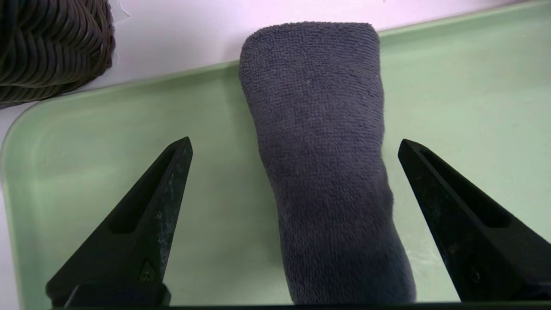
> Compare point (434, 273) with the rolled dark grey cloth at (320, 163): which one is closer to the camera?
The rolled dark grey cloth at (320, 163) is closer to the camera.
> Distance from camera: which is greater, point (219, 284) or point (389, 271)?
Point (219, 284) is the more distant one.
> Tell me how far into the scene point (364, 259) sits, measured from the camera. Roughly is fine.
0.10 m.
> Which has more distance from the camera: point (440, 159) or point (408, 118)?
point (408, 118)
